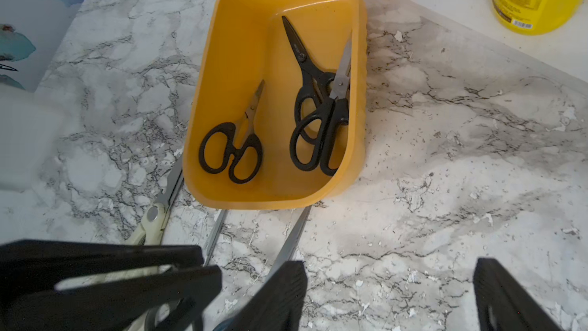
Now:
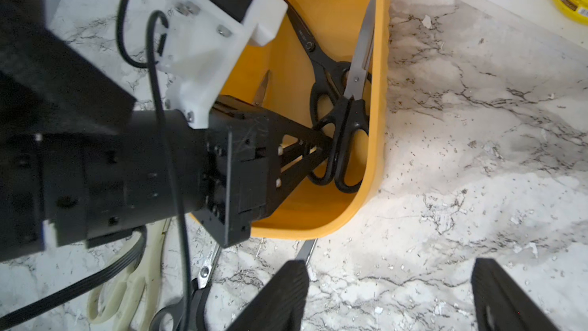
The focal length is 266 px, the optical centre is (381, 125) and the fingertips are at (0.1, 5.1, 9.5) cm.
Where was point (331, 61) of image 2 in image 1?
[318, 70]
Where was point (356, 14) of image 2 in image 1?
[339, 31]
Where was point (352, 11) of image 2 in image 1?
[335, 28]
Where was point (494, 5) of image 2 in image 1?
[450, 20]
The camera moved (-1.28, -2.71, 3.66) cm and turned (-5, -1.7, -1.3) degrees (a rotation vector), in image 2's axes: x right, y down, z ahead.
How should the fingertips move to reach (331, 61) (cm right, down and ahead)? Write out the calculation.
Match in image 1: (318, 70)
Lens distortion: small
With the camera's turn undone = (318, 70) rotated by (5, 1.7, 1.3) degrees = (327, 44)
Shift in y = 44 - 61 = -17 px
Pixels from centre = 44 - 125 = -81 px
Depth = (focal length * move down - pixels from centre * move ahead) / shift = (266 * (-2.71) - (-81) * 3.66) / (-17) = (-720.86 - (-296.46)) / (-17) = -424.4 / (-17) = 25.0 cm
Right of the camera ≈ -4.7 cm
Down from the camera ≈ -5.6 cm
From the fingertips = (right, down, depth) - fingertips = (-4.7, -5.6, 25.0) - (0.1, 5.1, 9.5) = (-4.8, -10.7, 15.5) cm
Between the fingers? no
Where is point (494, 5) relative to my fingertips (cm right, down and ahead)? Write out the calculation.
Match in image 1: (450, 20)
Lens distortion: small
With the camera's turn undone = (450, 20) rotated by (5, 1.7, 1.3) degrees = (464, -7)
Shift in x = 464 - 494 = -30 px
Pixels from centre = 464 - 381 = 83 px
Depth = (focal length * move right - pixels from centre * move ahead) / shift = (266 * (-1.28) - 83 * 3.66) / (-30) = (-340.48 - 303.78) / (-30) = -644.26 / (-30) = 21.5 cm
Right of the camera ≈ 9.1 cm
Down from the camera ≈ -9.1 cm
From the fingertips = (right, down, depth) - fingertips = (9.1, -9.1, 21.5) - (0.1, 5.1, 9.5) = (9.0, -14.2, 12.0) cm
Between the fingers? no
